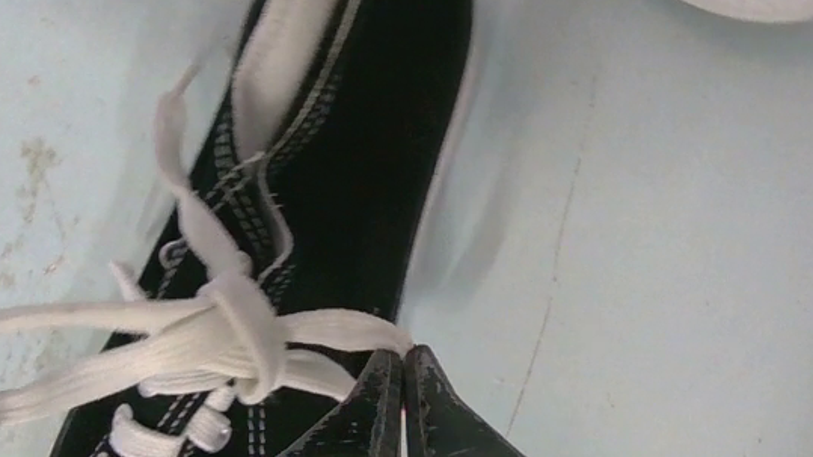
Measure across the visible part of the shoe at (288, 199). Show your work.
True span ≈ 16.6 cm
Edge pixels: (51, 455), (471, 3)
Span in pixels = sqrt((471 - 51)^2 + (455 - 3)^2) = 617 px
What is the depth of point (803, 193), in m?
0.20
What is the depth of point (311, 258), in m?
0.16
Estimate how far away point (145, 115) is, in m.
0.20
